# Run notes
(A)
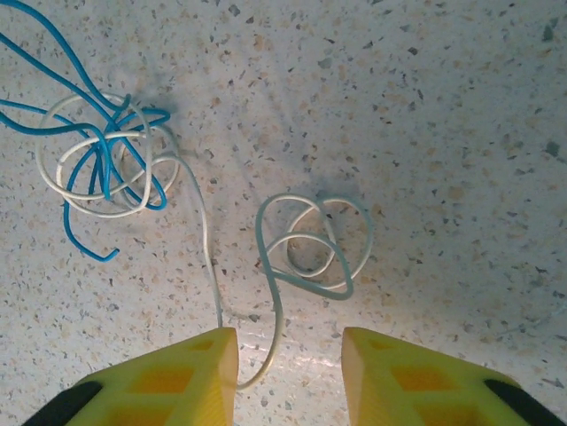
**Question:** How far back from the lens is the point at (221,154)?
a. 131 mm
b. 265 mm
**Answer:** a

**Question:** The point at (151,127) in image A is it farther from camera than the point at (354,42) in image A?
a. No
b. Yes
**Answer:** b

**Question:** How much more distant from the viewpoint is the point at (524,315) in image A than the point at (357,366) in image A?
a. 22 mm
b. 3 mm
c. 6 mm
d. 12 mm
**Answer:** a

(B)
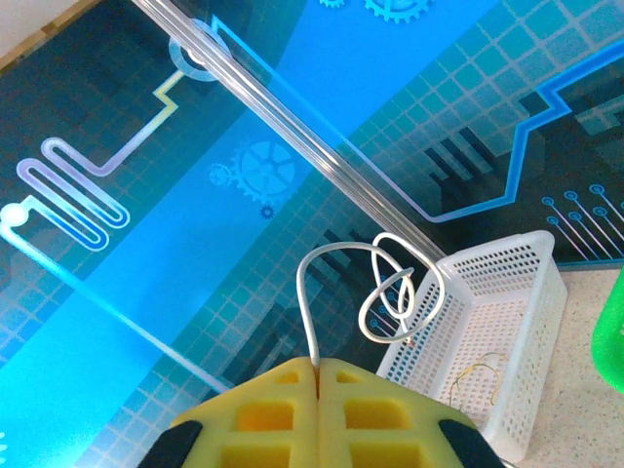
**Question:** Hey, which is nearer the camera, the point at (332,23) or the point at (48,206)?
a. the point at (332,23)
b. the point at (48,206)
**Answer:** a

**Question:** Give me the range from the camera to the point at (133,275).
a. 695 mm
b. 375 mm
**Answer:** a

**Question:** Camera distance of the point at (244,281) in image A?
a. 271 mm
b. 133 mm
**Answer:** b

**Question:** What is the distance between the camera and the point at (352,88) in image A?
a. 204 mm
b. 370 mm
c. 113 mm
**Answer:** c

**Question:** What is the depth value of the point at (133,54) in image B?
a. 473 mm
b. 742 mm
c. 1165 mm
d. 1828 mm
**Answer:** b

